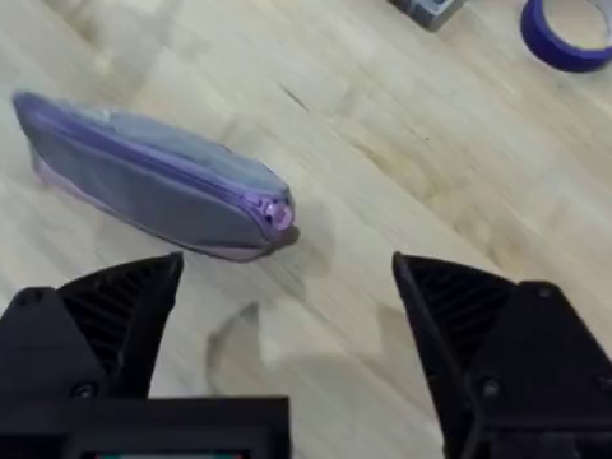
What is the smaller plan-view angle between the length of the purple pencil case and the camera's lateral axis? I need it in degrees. 23
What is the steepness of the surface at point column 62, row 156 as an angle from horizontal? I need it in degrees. 72
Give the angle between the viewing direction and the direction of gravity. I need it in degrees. 12
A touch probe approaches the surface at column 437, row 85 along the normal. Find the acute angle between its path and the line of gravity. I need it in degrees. 0
